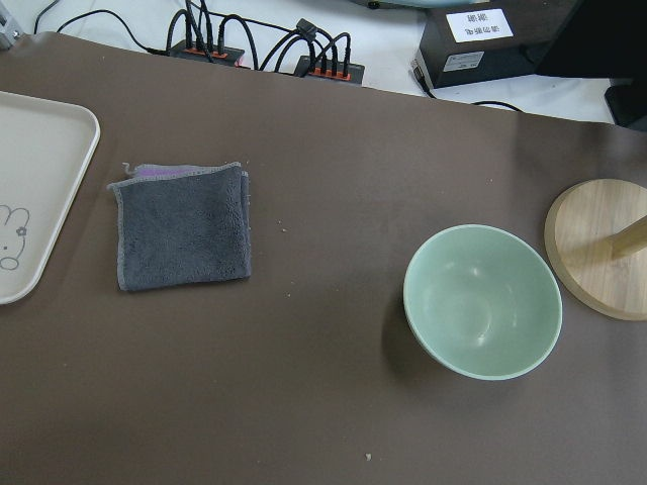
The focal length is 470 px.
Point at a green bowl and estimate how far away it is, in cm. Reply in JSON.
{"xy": [483, 300], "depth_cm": 43.8}
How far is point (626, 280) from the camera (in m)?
0.452
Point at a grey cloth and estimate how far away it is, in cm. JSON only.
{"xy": [183, 219], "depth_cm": 46.0}
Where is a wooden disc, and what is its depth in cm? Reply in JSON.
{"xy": [593, 209], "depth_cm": 47.9}
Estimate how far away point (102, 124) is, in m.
0.507
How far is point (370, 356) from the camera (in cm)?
42.8
